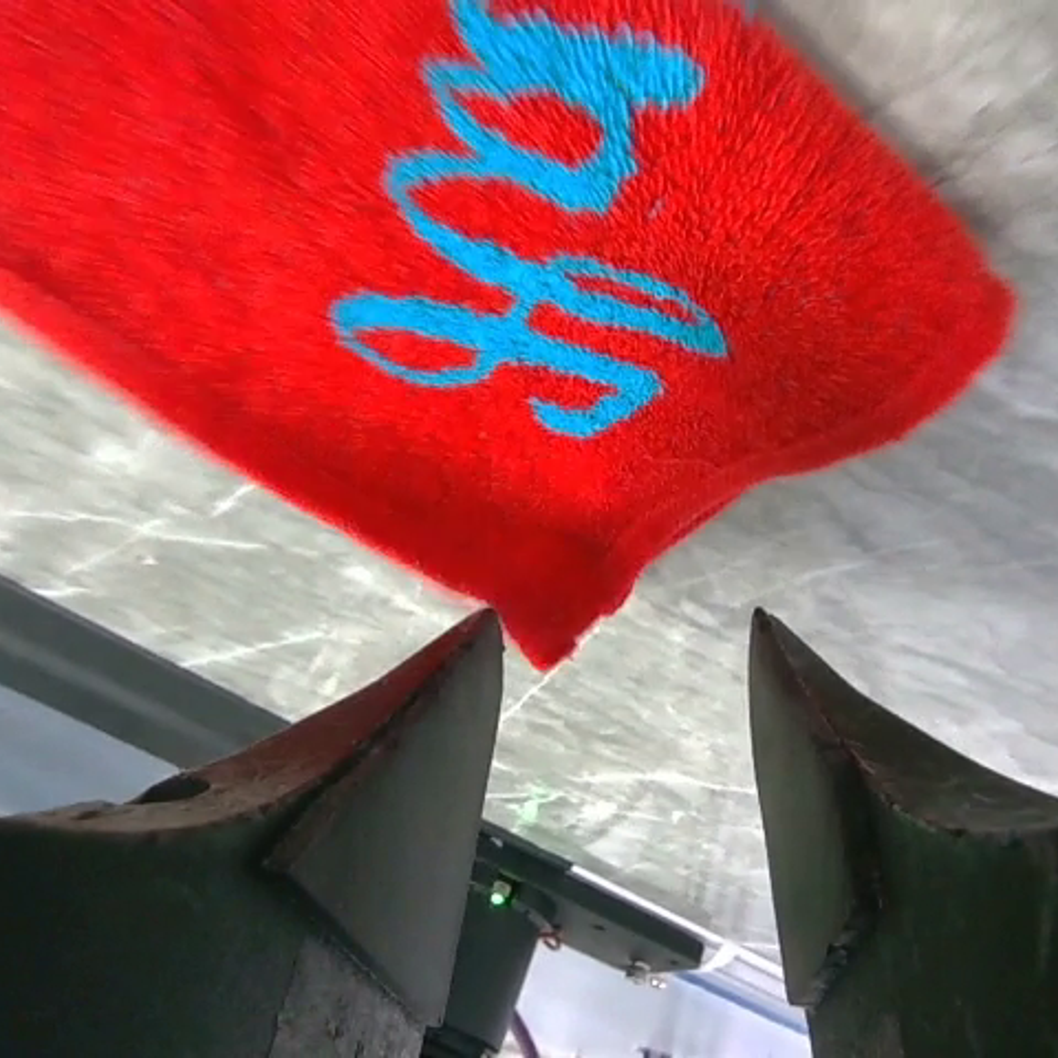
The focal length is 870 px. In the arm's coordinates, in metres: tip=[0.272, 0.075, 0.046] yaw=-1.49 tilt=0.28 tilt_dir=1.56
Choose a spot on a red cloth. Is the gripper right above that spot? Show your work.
Red cloth: pixel (177, 186)
Spot straight below the gripper: (661, 525)
Offset right in the image ~ -0.080 m
Offset up in the image ~ 0.058 m
Image right, in the arm's axes = (cos(yaw), sin(yaw)) = (cos(-1.49), sin(-1.49)) = (0.081, -0.997)
Image up, in the arm's axes = (-sin(yaw), cos(yaw)) = (0.997, 0.081)
Move = offset right * image right + offset up * image up = -0.080 * (0.081, -0.997) + 0.058 * (0.997, 0.081) = (0.051, 0.084) m
Target = tip + move = (0.272, 0.075) + (0.051, 0.084) = (0.323, 0.159) m
Length of the move = sqrt(0.051**2 + 0.084**2) = 0.098 m
Lined up (within 0.02 m)? 0.098 >= 0.02, so no
